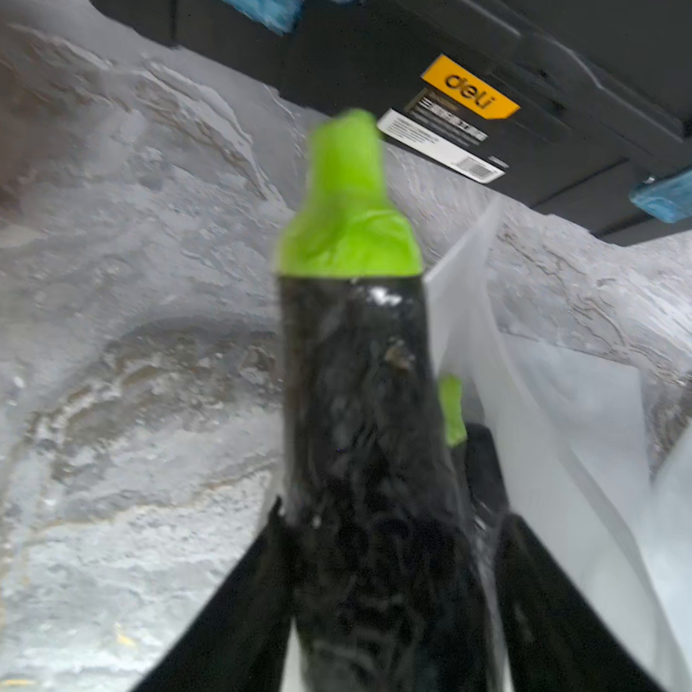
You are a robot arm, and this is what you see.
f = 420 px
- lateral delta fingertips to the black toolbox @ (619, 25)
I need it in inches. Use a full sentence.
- The left/right displacement of the black toolbox @ (619, 25) relative to the tool tip is 3.5 in to the right.
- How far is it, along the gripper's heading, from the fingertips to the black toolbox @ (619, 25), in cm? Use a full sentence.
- The gripper's remaining advance to be level with the black toolbox @ (619, 25) is 13.3 cm.
